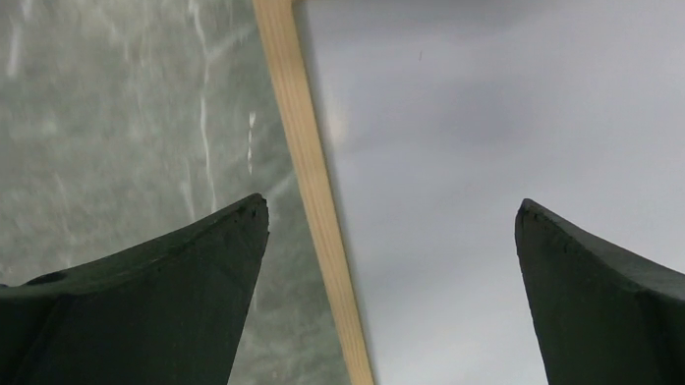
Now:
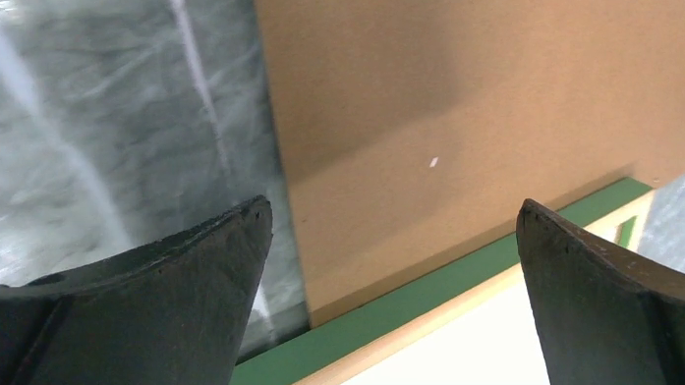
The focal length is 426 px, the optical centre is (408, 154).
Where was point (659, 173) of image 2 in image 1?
out of view
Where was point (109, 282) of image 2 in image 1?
on the gripper
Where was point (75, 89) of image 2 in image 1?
out of view
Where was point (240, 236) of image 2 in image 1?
on the gripper
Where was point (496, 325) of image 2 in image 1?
[660, 62]
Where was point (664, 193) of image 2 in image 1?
out of view
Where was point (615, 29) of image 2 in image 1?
out of view
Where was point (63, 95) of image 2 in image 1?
out of view
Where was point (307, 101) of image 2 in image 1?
out of view
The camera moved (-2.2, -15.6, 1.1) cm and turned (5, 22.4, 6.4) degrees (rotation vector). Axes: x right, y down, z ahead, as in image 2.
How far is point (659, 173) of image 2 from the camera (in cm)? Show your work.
Same point in image 1: out of view, so can't triangulate
Estimated depth: about 33.8 cm
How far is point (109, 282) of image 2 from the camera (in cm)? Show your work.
Same point in image 1: it moves with the camera, so can't triangulate
Estimated depth: about 7.3 cm
